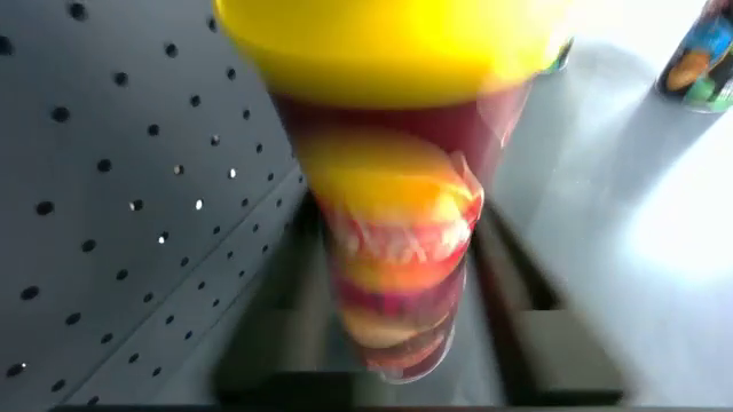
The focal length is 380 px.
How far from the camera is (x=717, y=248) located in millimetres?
244

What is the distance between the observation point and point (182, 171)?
19.2 centimetres

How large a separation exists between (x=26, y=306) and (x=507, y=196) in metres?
0.29

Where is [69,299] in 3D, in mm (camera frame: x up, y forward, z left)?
(-38, 166, 133)

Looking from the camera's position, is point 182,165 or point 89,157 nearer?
point 89,157

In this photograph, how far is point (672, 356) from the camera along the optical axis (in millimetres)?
205

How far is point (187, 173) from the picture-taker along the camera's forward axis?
0.637 ft

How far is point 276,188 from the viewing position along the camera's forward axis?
261 millimetres

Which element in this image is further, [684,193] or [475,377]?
[684,193]

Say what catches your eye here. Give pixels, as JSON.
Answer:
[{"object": "yellow lid", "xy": [384, 48]}]

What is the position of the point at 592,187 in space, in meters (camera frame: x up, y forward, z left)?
(0.021, 0.290, -0.180)

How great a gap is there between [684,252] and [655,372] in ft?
0.30

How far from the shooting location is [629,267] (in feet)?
0.80

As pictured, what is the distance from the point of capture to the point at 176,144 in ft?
0.60

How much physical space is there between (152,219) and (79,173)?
0.04 meters

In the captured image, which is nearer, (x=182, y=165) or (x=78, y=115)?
(x=78, y=115)

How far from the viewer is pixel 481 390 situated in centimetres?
20.5

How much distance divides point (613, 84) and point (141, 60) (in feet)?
1.38
